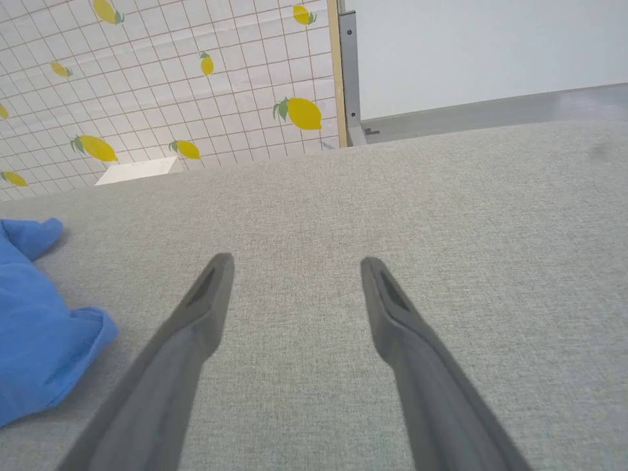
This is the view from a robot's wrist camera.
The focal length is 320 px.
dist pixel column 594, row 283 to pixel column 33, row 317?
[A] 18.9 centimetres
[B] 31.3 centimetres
B
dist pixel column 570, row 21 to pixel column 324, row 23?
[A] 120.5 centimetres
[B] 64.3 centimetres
B
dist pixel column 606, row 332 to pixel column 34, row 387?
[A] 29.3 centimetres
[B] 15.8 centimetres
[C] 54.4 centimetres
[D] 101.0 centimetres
A
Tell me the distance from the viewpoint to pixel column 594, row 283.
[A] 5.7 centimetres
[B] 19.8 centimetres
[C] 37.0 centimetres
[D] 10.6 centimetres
B
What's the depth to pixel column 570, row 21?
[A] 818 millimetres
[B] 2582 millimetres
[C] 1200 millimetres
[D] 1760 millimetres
A
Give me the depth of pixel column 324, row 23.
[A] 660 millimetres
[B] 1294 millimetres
A
